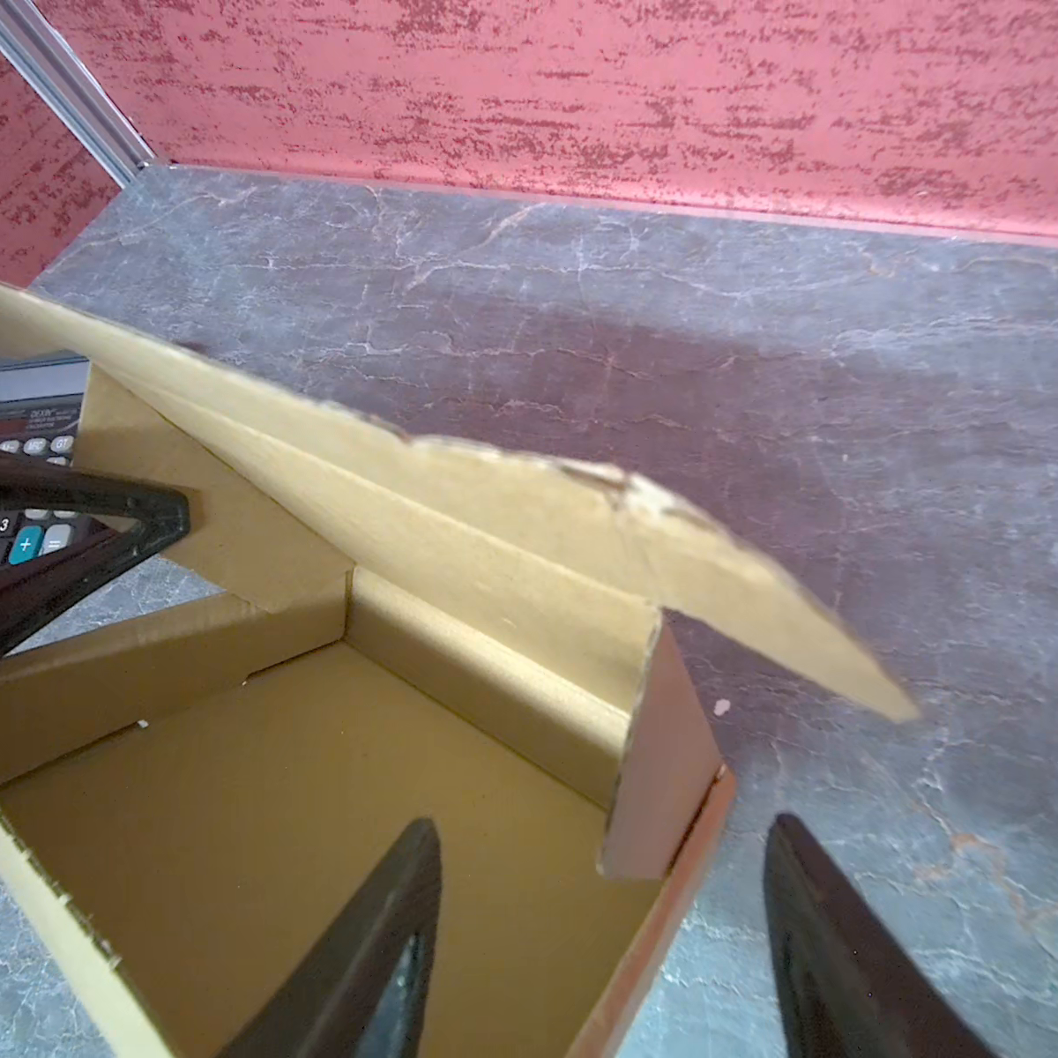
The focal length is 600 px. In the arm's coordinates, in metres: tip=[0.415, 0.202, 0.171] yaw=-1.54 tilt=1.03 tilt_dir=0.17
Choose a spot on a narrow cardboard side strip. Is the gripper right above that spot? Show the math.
Narrow cardboard side strip: pixel (65, 938)
Spot straight below the gripper: (679, 881)
Gap right in the image ≈ -0.127 m
Gap up in the image ≈ -0.011 m
Image right, in the arm's axes = (cos(yaw), sin(yaw)) = (cos(-1.54), sin(-1.54)) = (0.031, -1.000)
Image up, in the arm's axes = (-sin(yaw), cos(yaw)) = (1.000, 0.031)
Move = gap right * image right + gap up * image up = -0.127 * (0.031, -1.000) + (-0.011) * (1.000, 0.031) = (-0.015, 0.127) m
Goal = tip + move = (0.415, 0.202) + (-0.015, 0.127) = (0.400, 0.329) m
Distance to move = sqrt((-0.015)^2 + 0.127^2) = 0.128 m
Lined up (within 0.02 m)? 0.128 >= 0.02, so no
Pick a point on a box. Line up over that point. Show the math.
Box: pixel (429, 659)
Spot straight below the gripper: (679, 881)
Gap right in the image ≈ -0.100 m
Gap up in the image ≈ 0.080 m
Image right, in the arm's axes = (cos(yaw), sin(yaw)) = (cos(-1.54), sin(-1.54)) = (0.031, -1.000)
Image up, in the arm's axes = (-sin(yaw), cos(yaw)) = (1.000, 0.031)
Move = gap right * image right + gap up * image up = -0.100 * (0.031, -1.000) + 0.080 * (1.000, 0.031) = (0.077, 0.102) m
Goal = tip + move = (0.415, 0.202) + (0.077, 0.102) = (0.492, 0.304) m
Distance to move = sqrt(0.077^2 + 0.102^2) = 0.128 m
Lined up already (within 0.02 m)? 0.128 >= 0.02, so no
